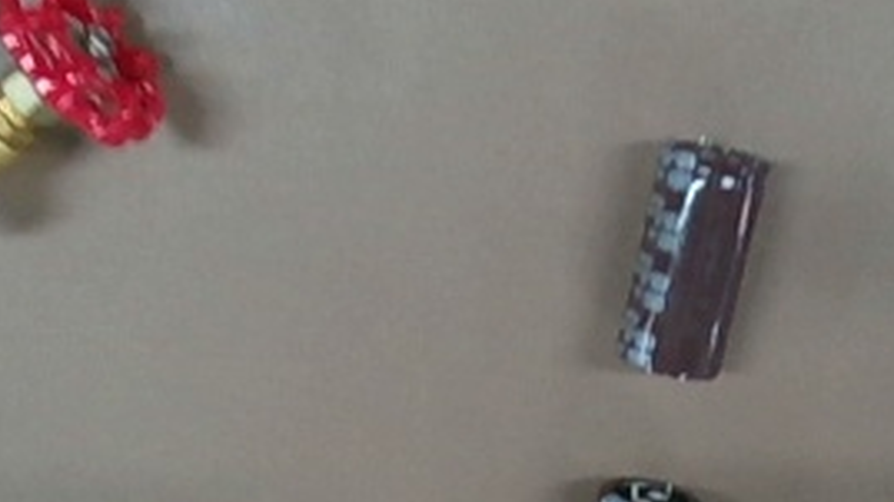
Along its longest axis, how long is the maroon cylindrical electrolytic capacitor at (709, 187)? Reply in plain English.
In real life, the maroon cylindrical electrolytic capacitor at (709, 187) is about 0.061 m long.
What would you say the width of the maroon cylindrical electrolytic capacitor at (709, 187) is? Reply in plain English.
The maroon cylindrical electrolytic capacitor at (709, 187) is approximately 0.027 m in width.
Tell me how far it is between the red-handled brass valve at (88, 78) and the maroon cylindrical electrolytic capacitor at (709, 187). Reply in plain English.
Measured in 3D, the distance from the red-handled brass valve at (88, 78) to the maroon cylindrical electrolytic capacitor at (709, 187) is 0.159 m.
